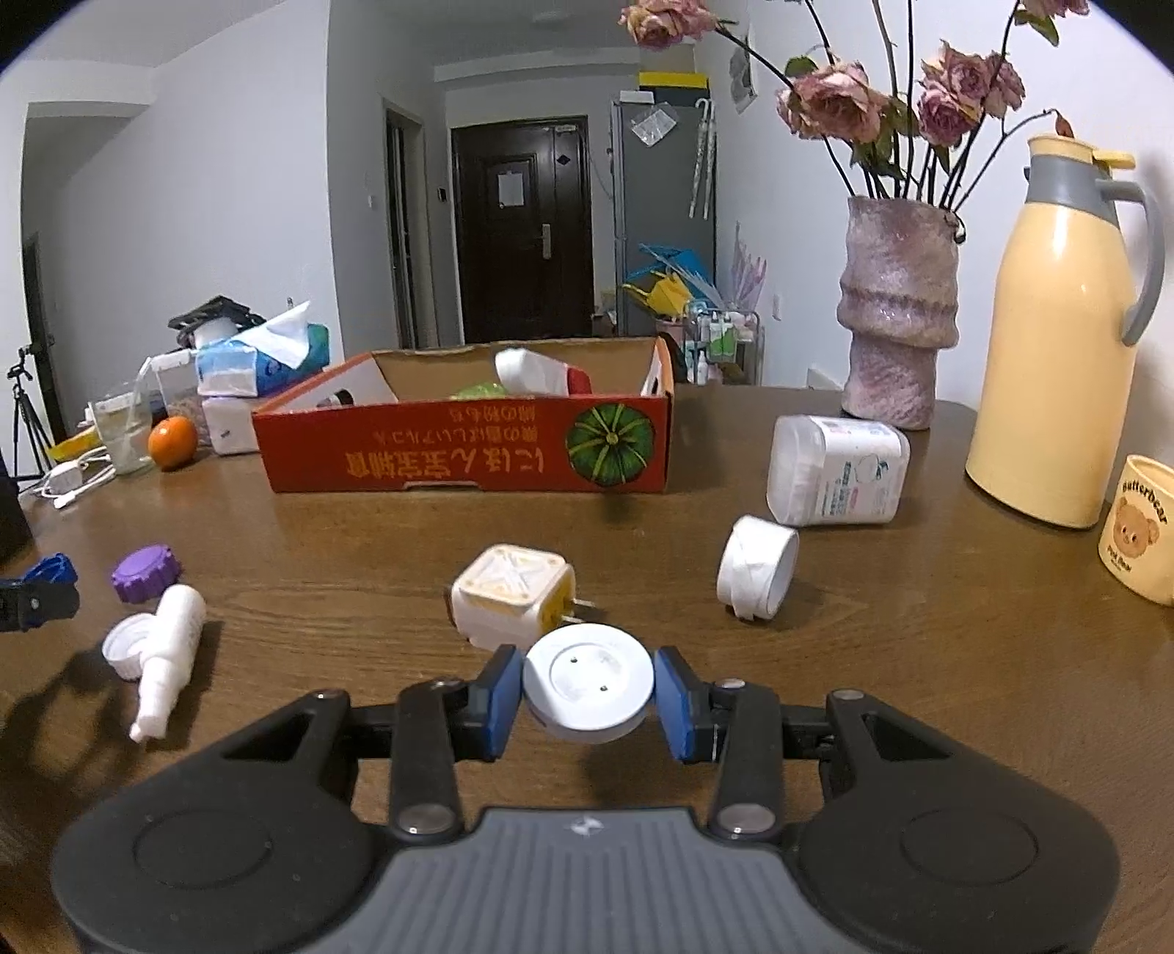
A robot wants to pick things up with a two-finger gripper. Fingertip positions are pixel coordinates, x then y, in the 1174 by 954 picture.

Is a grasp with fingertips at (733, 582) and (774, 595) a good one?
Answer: No

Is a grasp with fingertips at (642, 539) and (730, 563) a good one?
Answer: No

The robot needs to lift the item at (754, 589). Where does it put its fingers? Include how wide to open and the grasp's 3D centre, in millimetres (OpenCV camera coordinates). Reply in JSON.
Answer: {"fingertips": [[697, 578], [812, 595]], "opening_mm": 57, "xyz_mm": [80, 27, 256]}

